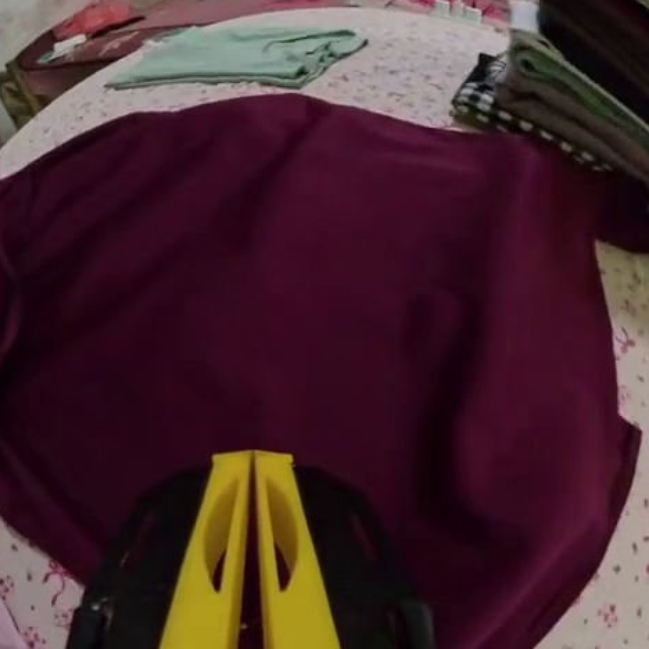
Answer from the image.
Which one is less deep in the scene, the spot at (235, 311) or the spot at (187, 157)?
The spot at (235, 311)
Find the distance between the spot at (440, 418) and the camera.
0.238 metres
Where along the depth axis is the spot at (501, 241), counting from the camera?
0.335 metres
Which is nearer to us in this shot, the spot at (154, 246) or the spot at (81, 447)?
The spot at (81, 447)
